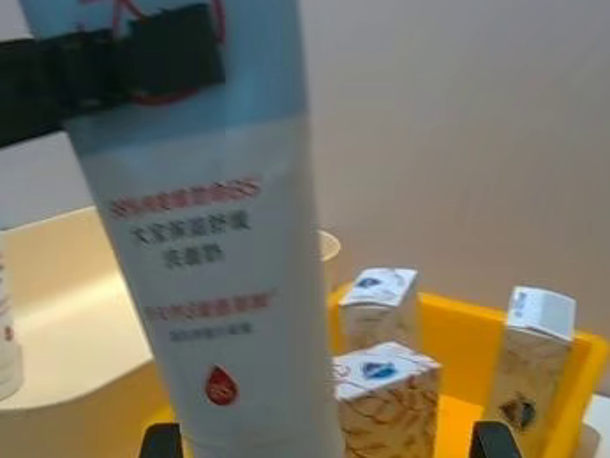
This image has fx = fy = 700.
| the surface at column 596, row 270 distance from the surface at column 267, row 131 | 391 millimeters. |
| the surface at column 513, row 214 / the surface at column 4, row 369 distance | 376 millimeters. |
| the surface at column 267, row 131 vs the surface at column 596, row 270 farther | The surface at column 596, row 270. |
